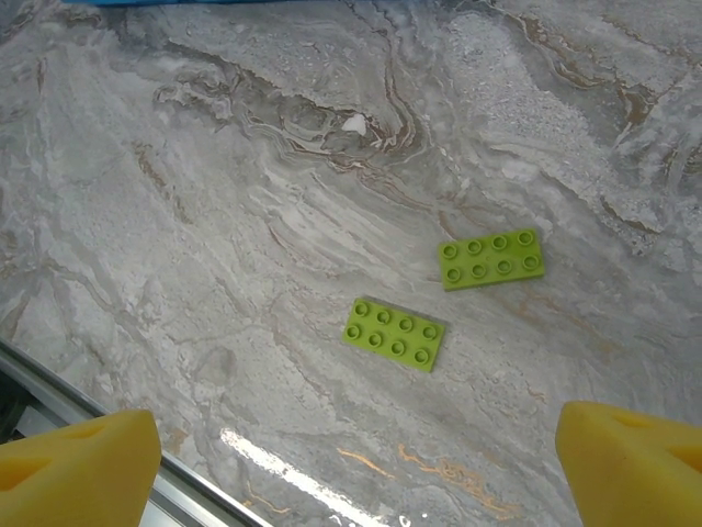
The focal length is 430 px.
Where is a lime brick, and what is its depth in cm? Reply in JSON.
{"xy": [393, 334], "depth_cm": 28.3}
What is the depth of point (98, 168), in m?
0.423
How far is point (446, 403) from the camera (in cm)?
27.0
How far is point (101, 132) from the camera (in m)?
0.437
